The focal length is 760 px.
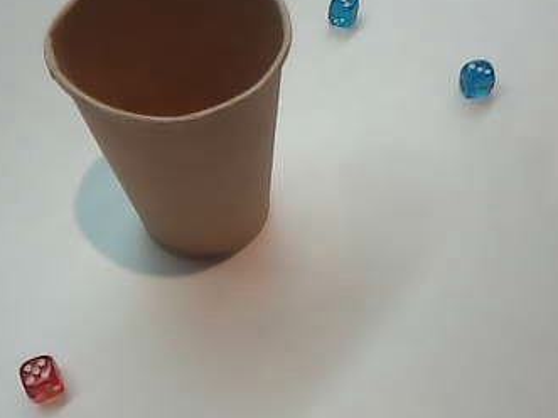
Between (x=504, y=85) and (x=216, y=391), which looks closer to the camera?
(x=216, y=391)

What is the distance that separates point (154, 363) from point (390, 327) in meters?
0.086

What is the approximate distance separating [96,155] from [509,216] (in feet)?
0.570

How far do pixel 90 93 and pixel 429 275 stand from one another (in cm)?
14.0

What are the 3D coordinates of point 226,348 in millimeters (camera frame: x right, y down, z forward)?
(-19, 51, 275)

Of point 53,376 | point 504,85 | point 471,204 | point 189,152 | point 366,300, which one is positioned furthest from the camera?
point 504,85

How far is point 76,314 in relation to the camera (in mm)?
286

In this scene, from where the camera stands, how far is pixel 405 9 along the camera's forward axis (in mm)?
376

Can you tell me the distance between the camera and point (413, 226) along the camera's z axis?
0.303 metres

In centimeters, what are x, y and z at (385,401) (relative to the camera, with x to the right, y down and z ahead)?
(3.6, 6.6, 26.1)

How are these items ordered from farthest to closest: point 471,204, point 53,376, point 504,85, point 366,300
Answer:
point 504,85 → point 471,204 → point 366,300 → point 53,376

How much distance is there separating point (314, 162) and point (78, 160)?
102 mm

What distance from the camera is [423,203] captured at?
309mm

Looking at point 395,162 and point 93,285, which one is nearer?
point 93,285

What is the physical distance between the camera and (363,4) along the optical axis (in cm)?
38.0

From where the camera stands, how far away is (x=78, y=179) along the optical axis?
32.4cm

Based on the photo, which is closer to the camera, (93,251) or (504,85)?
(93,251)

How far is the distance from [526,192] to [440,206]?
3.5cm

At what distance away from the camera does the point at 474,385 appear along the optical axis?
263 mm

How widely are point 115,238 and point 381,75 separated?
0.142 m

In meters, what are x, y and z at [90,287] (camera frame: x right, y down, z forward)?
(-0.073, 0.030, 0.293)

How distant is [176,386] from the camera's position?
0.877 feet

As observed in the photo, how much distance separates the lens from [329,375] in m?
0.268
